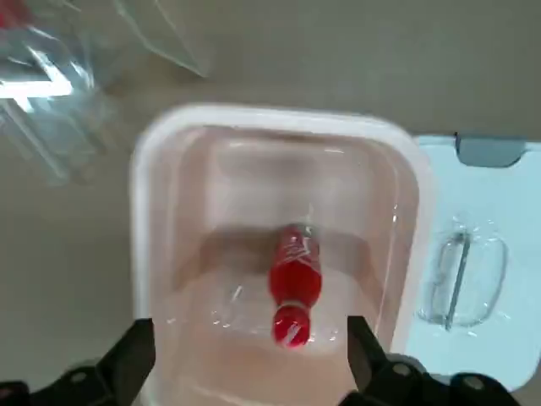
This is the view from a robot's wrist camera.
Work out where to send the fingers, relative to themselves, to reach the pink basket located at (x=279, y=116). No need to be exact. Reply in plain English.
Answer:
Move 1 centimeter right, 11 centimeters up and 10 centimeters forward.
Sighting down the gripper, is the Coca-Cola bottle within 2 centimeters of that line? Yes or no?
Answer:
no
What is the depth gap between the gripper fingertips and the Coca-Cola bottle, along the approach direction only? No need to be exact. Reply in plain English.
Answer:
Close to 13 centimeters.
